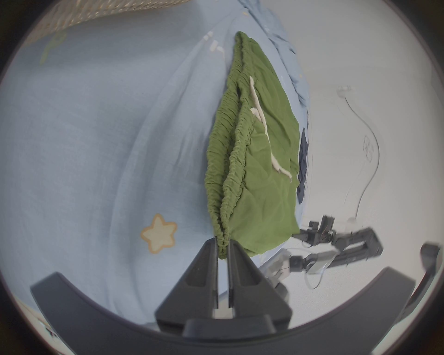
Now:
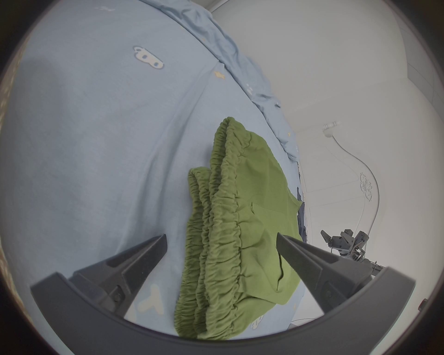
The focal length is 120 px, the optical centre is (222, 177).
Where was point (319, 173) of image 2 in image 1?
[327, 125]
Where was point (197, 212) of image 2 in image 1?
[237, 42]
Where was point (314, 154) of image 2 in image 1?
[324, 109]
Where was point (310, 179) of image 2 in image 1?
[317, 130]
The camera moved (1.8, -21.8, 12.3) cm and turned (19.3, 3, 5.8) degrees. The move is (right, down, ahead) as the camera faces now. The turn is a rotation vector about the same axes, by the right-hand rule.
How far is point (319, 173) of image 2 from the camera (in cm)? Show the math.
Match in image 1: (327, 125)
Lens distortion: too large to triangulate
Depth ≈ 87.2 cm
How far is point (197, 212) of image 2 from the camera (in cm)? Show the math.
Match in image 1: (237, 42)
Lens distortion: too large to triangulate
Depth ≈ 9.7 cm
